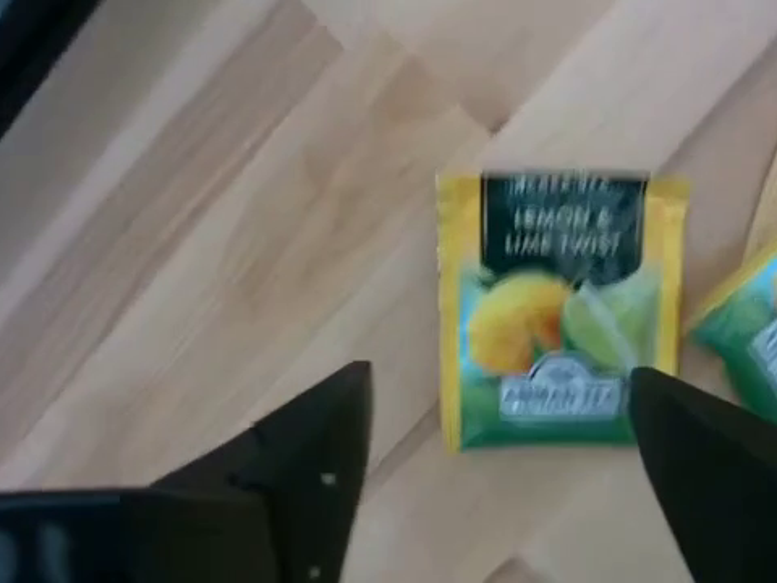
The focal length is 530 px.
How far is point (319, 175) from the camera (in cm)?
14.1
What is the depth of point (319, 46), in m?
0.135
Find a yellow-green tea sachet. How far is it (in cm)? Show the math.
Location: (559, 240)
Endpoints: (563, 172), (563, 442)
Size in pixels = 442 - 172 = 270 px
Physical size ≈ 7.4 cm
Depth = focal length × physical size / size in pixels = 530 × 7.4 / 270 = 14.5 cm
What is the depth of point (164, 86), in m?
0.137
